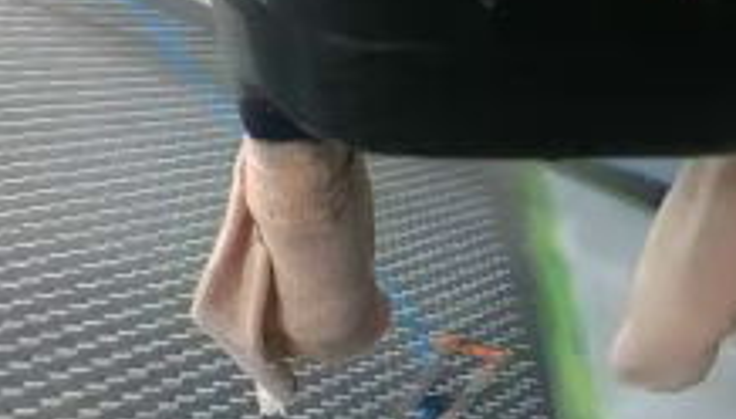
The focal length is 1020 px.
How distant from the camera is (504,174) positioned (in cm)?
104.8

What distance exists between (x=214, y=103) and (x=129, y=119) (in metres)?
0.099

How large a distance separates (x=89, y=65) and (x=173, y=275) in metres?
0.242

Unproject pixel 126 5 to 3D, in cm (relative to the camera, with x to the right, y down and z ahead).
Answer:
(-21.5, -18.3, 95.4)

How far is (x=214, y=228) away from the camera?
2.444 ft

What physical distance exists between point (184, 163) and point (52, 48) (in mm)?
148

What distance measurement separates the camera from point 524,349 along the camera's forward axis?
0.802 m

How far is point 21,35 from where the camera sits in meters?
0.832

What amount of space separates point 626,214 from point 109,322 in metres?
0.669

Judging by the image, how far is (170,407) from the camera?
0.588 metres

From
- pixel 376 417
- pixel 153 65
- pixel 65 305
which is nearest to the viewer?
pixel 65 305

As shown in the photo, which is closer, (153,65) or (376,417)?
(376,417)

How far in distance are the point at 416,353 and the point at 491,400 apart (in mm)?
64

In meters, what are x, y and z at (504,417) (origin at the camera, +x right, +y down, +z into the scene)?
(0.097, 0.148, 0.720)

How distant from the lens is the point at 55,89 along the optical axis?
79.3cm

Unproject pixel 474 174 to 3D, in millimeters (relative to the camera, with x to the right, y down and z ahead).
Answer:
(105, -35, 1012)

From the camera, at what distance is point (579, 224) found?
104.0 centimetres

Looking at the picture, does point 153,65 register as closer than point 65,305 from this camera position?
No

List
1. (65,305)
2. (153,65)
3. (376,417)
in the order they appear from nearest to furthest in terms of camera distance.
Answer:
(65,305)
(376,417)
(153,65)

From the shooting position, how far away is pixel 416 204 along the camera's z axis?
2.987ft

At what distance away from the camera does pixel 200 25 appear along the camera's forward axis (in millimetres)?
994

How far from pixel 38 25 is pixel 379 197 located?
305 mm
